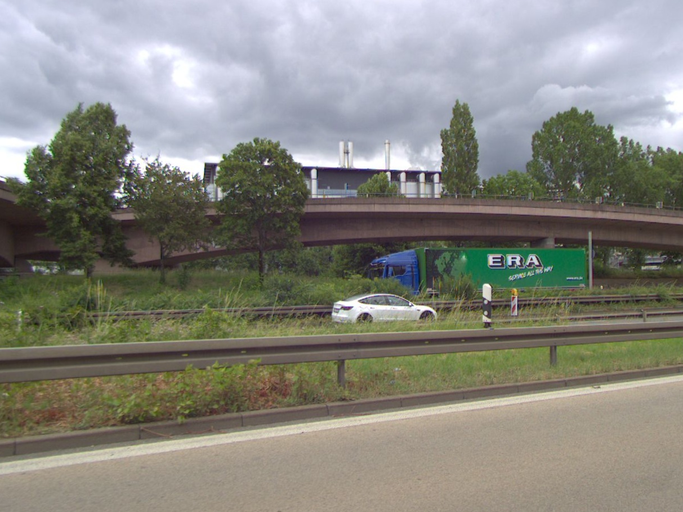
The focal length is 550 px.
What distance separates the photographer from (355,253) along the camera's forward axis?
64.2 meters

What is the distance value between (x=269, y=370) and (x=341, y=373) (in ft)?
3.73

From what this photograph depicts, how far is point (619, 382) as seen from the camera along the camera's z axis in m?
8.04

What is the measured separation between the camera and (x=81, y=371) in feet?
17.6

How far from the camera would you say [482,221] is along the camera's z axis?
51.0 meters

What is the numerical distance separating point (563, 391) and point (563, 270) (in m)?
34.7

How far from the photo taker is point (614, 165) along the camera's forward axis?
68628 mm

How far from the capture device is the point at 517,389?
738 cm

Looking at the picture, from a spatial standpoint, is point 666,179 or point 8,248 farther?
point 666,179

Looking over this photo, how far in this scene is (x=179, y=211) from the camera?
41.2 metres

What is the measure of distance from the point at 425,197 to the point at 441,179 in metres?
19.5

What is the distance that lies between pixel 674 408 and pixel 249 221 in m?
37.8

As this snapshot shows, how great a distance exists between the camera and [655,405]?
261 inches

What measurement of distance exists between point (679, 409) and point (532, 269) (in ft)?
109

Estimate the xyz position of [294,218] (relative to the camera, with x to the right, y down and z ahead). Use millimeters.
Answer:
(-3593, -2795, 42678)

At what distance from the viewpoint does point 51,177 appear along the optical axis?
36785 mm

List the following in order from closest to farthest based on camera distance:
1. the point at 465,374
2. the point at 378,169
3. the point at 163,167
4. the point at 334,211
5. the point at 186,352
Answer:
the point at 186,352
the point at 465,374
the point at 163,167
the point at 334,211
the point at 378,169

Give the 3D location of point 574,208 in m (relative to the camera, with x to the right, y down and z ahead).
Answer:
(20.74, -4.05, 49.62)

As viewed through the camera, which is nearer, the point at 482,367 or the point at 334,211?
the point at 482,367

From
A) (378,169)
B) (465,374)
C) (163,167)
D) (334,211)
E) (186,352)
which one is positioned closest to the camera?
(186,352)

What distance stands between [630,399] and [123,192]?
41.2 metres

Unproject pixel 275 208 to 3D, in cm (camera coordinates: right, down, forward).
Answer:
(-597, -413, 5068)

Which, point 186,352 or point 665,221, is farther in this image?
point 665,221
